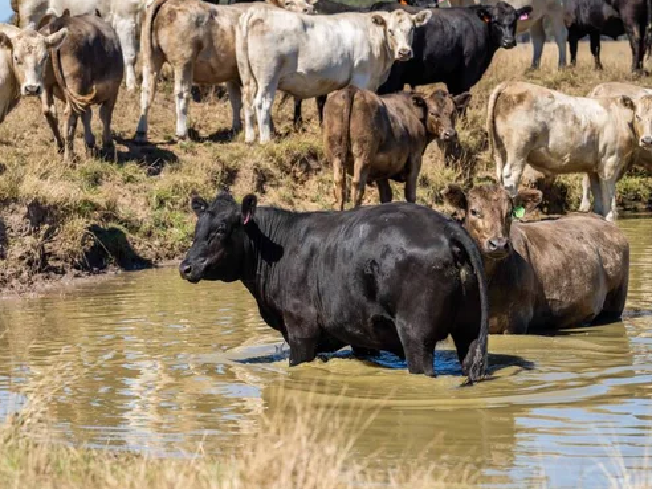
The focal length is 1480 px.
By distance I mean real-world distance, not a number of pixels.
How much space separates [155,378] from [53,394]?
835 mm

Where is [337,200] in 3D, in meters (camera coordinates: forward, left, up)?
(16.79, -0.13, 0.50)

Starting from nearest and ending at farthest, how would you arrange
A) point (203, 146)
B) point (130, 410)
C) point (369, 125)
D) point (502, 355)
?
1. point (130, 410)
2. point (502, 355)
3. point (369, 125)
4. point (203, 146)

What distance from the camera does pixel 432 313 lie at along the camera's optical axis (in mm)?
9113

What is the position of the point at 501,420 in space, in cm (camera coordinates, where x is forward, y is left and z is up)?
(834, -99, -99)

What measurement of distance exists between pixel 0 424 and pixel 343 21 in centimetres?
1410

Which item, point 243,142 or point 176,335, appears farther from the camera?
point 243,142

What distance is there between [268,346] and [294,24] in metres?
9.69

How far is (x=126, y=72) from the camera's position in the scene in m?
22.0

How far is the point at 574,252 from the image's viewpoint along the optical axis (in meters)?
11.9

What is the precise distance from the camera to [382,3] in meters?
24.6

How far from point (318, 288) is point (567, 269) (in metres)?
2.71

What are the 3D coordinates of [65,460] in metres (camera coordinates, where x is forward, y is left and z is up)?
(6.55, 1.16, -0.96)

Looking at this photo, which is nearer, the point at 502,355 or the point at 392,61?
the point at 502,355

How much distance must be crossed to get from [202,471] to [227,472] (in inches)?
6.5

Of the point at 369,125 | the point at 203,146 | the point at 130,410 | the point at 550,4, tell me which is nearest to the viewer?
the point at 130,410

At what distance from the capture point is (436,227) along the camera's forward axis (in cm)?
926

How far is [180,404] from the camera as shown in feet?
29.2

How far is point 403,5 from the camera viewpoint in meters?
24.4

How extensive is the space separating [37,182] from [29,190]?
320 mm

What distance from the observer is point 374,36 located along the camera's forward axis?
69.0ft

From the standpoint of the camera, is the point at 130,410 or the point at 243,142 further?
the point at 243,142

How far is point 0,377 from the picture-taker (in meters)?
9.82
